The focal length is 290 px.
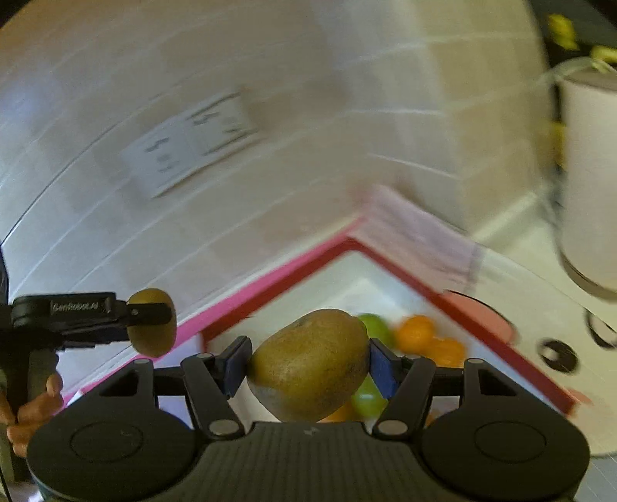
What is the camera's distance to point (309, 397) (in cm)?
11.0

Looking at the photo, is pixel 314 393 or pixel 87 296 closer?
pixel 314 393

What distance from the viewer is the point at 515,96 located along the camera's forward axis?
245mm

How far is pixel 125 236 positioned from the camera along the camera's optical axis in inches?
14.34

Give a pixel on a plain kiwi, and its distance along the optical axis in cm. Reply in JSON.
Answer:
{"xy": [309, 365], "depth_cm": 11.1}

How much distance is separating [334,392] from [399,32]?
314 millimetres

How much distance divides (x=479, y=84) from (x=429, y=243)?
0.673 feet

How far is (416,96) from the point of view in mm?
255

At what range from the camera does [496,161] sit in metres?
0.280

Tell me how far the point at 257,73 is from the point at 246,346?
1.213ft

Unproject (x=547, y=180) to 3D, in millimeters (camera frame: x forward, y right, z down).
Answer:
(328, 381, -149)

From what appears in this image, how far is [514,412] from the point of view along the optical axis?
0.172 ft

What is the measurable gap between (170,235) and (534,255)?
517 mm

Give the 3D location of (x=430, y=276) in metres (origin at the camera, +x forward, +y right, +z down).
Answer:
(0.332, 0.148, 0.004)

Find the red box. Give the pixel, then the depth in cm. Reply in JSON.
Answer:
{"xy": [498, 340], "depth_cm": 17.4}

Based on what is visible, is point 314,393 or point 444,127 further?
point 444,127

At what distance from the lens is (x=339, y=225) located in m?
0.472

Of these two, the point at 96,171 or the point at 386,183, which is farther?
the point at 386,183

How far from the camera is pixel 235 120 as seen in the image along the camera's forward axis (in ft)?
1.130
